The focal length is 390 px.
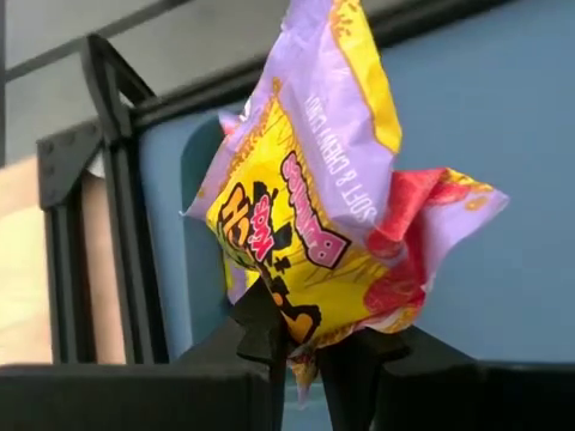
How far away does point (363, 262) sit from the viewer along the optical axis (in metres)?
0.067

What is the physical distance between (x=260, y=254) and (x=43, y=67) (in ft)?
6.306

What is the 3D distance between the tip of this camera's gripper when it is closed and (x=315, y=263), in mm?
42

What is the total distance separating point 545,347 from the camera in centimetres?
20.7

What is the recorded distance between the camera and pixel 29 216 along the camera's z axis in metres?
0.297

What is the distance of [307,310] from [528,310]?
0.189 m

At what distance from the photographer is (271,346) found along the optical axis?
0.064m

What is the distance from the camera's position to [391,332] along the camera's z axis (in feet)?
0.223

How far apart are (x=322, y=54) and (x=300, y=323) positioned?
5.2cm

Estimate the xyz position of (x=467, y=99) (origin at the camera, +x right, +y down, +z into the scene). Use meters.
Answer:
(0.113, -0.073, 0.253)

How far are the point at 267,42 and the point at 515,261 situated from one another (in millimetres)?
1296

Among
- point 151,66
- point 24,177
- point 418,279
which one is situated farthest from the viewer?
point 151,66

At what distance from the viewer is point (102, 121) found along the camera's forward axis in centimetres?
26.6

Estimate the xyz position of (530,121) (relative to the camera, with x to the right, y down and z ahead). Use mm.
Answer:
(143, -56, 241)

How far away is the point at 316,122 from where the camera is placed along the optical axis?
0.072 m

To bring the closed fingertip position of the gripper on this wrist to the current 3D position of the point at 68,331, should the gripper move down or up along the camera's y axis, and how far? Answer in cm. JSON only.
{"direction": "down", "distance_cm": 5.7}

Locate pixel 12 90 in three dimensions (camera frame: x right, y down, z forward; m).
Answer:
(-1.187, -0.542, 1.576)

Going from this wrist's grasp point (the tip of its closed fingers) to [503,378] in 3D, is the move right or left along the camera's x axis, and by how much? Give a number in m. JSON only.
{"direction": "right", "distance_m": 0.018}

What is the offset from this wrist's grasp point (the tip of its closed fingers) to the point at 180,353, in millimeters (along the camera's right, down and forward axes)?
(-68, 66, 126)

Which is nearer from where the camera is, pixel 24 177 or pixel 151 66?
pixel 24 177

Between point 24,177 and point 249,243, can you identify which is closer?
point 249,243

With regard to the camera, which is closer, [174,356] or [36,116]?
[174,356]

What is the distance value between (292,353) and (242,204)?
3.5 centimetres

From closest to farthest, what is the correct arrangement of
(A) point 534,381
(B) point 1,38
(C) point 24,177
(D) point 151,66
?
(A) point 534,381, (C) point 24,177, (D) point 151,66, (B) point 1,38

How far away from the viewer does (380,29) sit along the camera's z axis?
261 mm

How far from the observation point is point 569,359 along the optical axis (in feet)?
0.669
